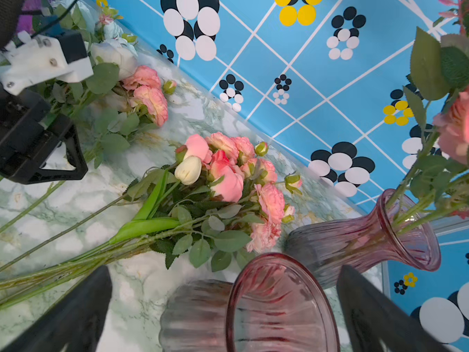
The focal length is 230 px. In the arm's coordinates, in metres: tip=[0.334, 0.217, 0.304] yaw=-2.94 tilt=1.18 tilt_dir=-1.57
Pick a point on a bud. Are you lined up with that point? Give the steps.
Bud: at (261, 148)
Where the gripper would land, going straight down: (121, 320)
Gap right in the picture ≈ 0.205 m
Gap up in the picture ≈ 0.286 m
Picture right, in the arm's axes = (cos(yaw), sin(yaw)) = (cos(-2.94), sin(-2.94)) = (-0.980, -0.200)
Picture up, in the arm's axes = (-sin(yaw), cos(yaw)) = (0.200, -0.980)
Move = gap right × picture right + gap up × picture up = 0.205 × (-0.980, -0.200) + 0.286 × (0.200, -0.980) = (-0.144, -0.321) m
New position = tip + move = (0.334, 0.217) + (-0.144, -0.321) = (0.190, -0.104) m
Length of the move = √((-0.144)² + (-0.321)²) = 0.352 m
Lined up (within 0.02 m)? 0.352 ≥ 0.02, so no
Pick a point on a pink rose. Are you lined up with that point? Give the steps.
Pink rose: at (271, 197)
Where the gripper would land, going straight down: (121, 320)
Gap right in the picture ≈ 0.177 m
Gap up in the picture ≈ 0.154 m
Picture right, in the arm's axes = (cos(yaw), sin(yaw)) = (cos(-2.94), sin(-2.94)) = (-0.980, -0.200)
Picture up, in the arm's axes = (-sin(yaw), cos(yaw)) = (0.200, -0.980)
Move = gap right × picture right + gap up × picture up = 0.177 × (-0.980, -0.200) + 0.154 × (0.200, -0.980) = (-0.143, -0.186) m
New position = tip + move = (0.334, 0.217) + (-0.143, -0.186) = (0.191, 0.031) m
Length of the move = √((-0.143)² + (-0.186)²) = 0.235 m
Lined up (within 0.02 m)? 0.235 ≥ 0.02, so no
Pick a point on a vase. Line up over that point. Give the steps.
Vase: at (358, 242)
Where the gripper would land, going straight down: (121, 320)
Gap right in the picture ≈ 0.281 m
Gap up in the picture ≈ 0.088 m
Picture right, in the arm's axes = (cos(yaw), sin(yaw)) = (cos(-2.94), sin(-2.94)) = (-0.980, -0.200)
Picture up, in the arm's axes = (-sin(yaw), cos(yaw)) = (0.200, -0.980)
Move = gap right × picture right + gap up × picture up = 0.281 × (-0.980, -0.200) + 0.088 × (0.200, -0.980) = (-0.258, -0.142) m
New position = tip + move = (0.334, 0.217) + (-0.258, -0.142) = (0.076, 0.075) m
Length of the move = √((-0.258)² + (-0.142)²) = 0.294 m
Lined up to begin with (within 0.02 m)? 0.294 ≥ 0.02, so no
